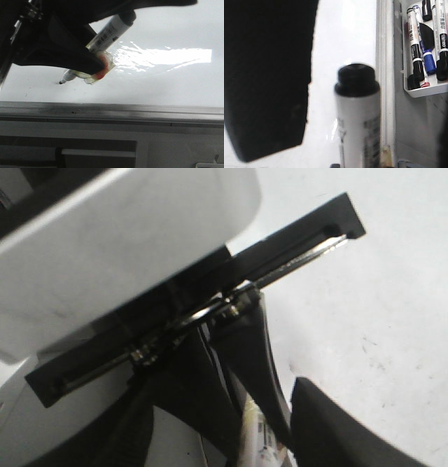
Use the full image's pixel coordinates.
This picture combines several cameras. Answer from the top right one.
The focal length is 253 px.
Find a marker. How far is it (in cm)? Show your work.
Position in the image: (356, 129)
Edges: (340, 155), (380, 154)
Apparent span = sqrt((380 - 340)^2 + (155 - 154)^2) = 40 px
Actual span ≈ 1.5 cm
Distance = focal length * actual span / apparent span = 253 * 1.5 / 40 = 9.5 cm
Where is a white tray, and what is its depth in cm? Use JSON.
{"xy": [428, 90], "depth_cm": 40.3}
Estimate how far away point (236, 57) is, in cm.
6.5
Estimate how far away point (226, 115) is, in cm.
7.4
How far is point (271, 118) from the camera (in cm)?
8.1
